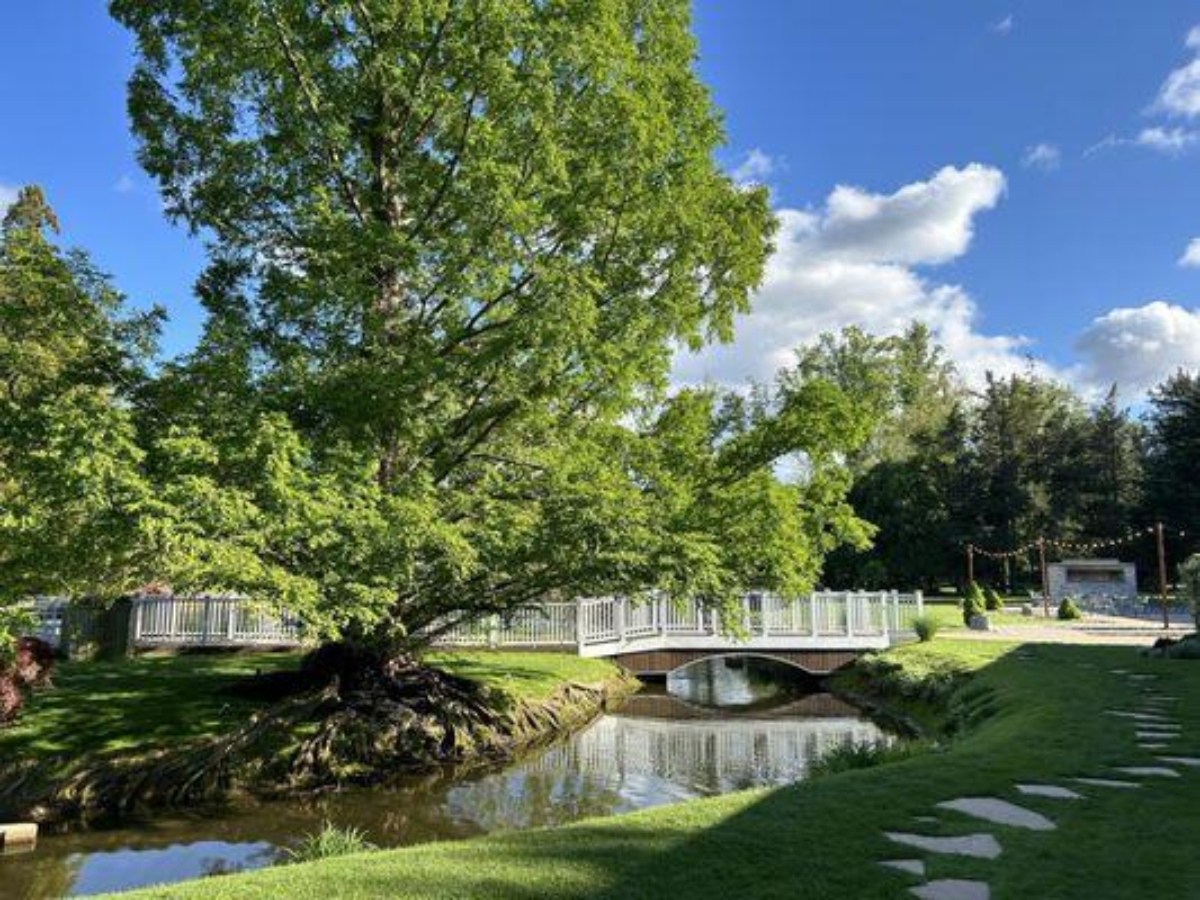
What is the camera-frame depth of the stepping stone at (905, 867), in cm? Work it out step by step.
Opposite edges: (878, 862), (926, 872)
Physical size across the line of sight ≈ 24.4 cm
Size in pixels = √((926 - 878)² + (872 - 862)²) = 49 px
Focal length ≈ 920 px
Distance from the camera = focal length · physical size / size in pixels = 920 · 24.4 / 49 = 458.1 cm
